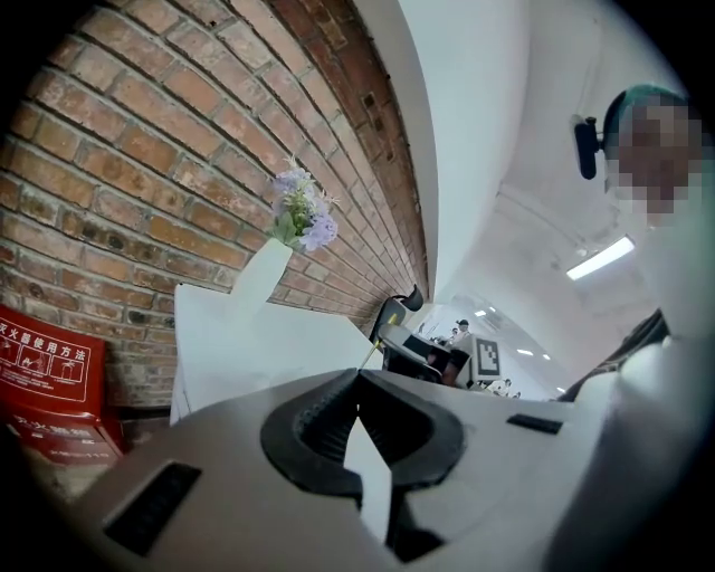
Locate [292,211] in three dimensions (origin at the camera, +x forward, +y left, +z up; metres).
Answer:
(0.254, 0.107, 0.123)

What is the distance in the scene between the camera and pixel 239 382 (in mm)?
231

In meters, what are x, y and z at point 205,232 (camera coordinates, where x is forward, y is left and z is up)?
(0.274, 0.319, 0.112)

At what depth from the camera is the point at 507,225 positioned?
213.1 cm

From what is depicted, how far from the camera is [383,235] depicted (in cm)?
75.6

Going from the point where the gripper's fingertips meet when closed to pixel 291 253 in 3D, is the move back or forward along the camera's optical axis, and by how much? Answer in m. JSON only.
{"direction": "forward", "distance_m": 0.212}

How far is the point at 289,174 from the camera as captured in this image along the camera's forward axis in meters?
0.22

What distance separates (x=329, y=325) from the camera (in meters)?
0.71

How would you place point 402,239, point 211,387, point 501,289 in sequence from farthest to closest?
point 501,289 > point 402,239 > point 211,387

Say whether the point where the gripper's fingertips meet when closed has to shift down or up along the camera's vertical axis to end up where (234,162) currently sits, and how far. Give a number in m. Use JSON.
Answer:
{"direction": "up", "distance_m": 0.290}

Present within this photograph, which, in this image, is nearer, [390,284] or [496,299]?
[390,284]

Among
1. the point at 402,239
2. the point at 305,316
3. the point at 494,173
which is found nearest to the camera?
the point at 305,316

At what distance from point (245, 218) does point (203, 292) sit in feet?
0.67

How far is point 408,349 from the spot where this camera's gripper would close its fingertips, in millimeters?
125

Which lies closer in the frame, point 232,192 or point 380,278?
point 232,192

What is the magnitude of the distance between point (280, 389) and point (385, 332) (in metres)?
0.17

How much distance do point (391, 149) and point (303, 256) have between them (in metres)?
0.46

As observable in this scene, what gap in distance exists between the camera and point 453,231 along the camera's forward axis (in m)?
1.02

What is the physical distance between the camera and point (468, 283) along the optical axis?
2.93 meters

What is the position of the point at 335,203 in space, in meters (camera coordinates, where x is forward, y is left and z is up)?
(0.471, 0.065, 0.246)

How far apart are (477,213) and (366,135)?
147.2 cm

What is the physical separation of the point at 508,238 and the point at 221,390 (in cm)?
374.9

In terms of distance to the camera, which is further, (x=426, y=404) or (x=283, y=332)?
(x=283, y=332)

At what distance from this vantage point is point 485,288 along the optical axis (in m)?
2.77

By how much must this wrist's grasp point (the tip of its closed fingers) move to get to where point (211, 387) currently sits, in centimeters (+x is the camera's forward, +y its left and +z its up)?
(7.5, 22.8, -10.0)

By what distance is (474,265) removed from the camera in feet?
9.49

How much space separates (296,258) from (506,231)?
338.3 centimetres
